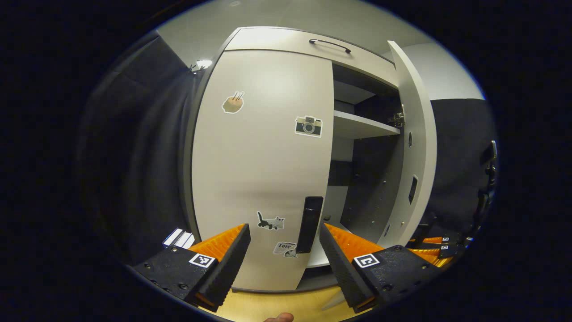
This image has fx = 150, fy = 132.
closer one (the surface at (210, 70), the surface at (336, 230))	The surface at (336, 230)
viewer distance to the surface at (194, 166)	21 cm
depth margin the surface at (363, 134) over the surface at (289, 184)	18 cm
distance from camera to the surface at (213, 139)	21 cm
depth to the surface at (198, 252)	7 cm
